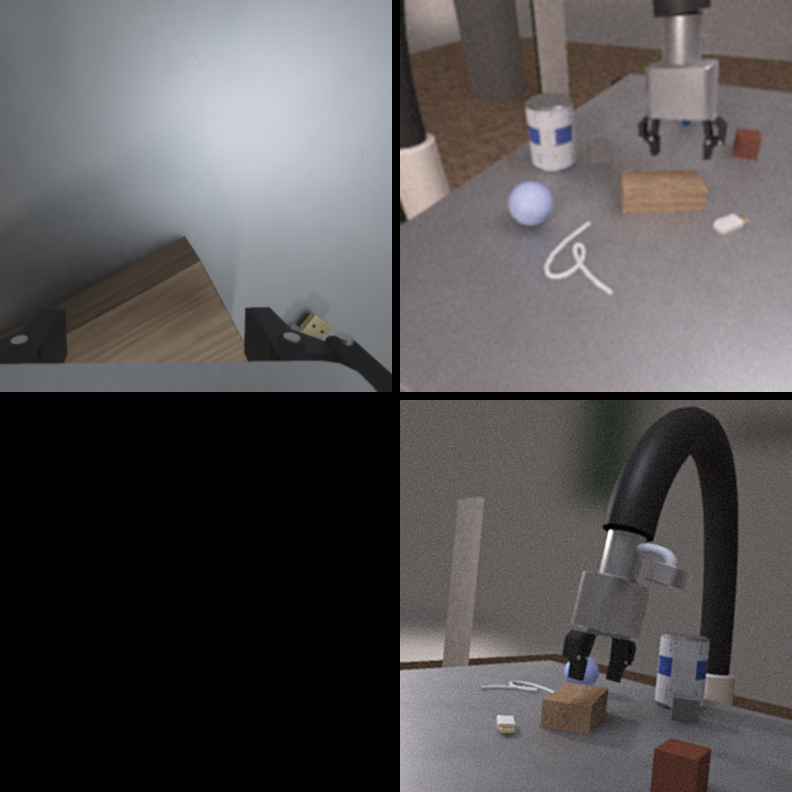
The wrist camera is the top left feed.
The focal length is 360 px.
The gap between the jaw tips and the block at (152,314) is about three centimetres.
